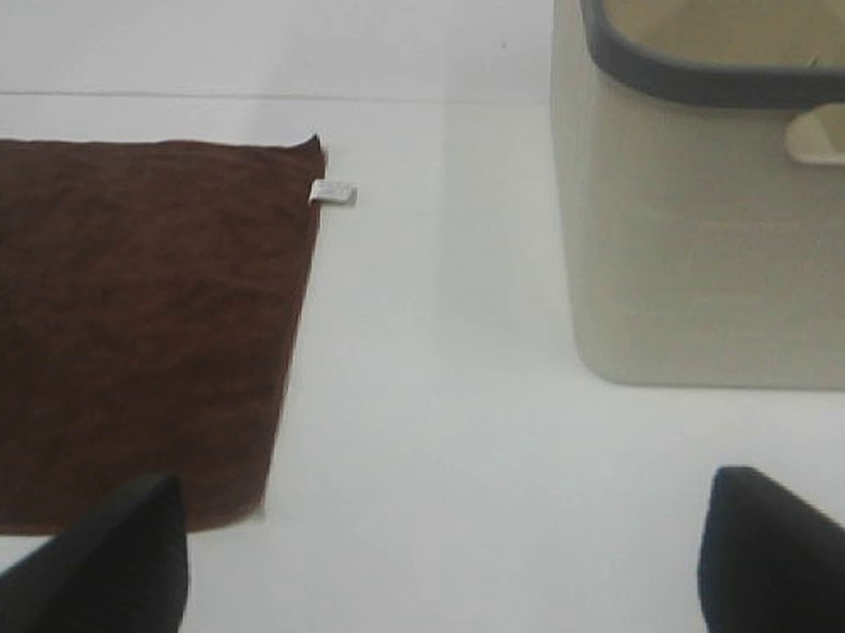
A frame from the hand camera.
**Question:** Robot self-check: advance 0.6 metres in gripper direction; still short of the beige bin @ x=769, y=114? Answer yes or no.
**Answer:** No

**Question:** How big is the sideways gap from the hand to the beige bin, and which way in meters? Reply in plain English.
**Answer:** With respect to the gripper tips, the lateral displacement of the beige bin is 0.142 metres right.

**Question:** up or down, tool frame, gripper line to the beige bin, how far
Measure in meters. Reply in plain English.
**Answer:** Aligning the fingers with the beige bin, as seen in the wrist camera, takes a vertical move of 0.023 metres up.

